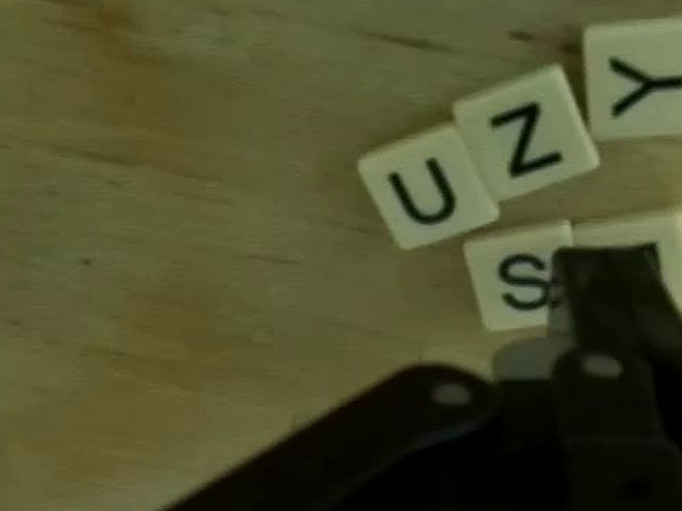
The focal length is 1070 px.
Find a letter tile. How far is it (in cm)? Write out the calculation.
Location: (526, 133)
Opposite edges: (476, 155), (580, 113)
Apparent size = sqrt((580 - 476)**2 + (155 - 113)**2) = 112 px
Real size ~ 1.8 cm
Distance = focal length * real size / apparent size = 1070 * 1.8 / 112 = 17.2 cm
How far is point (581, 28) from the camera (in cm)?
16.8
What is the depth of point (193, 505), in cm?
10.1
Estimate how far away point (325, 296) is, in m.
0.197
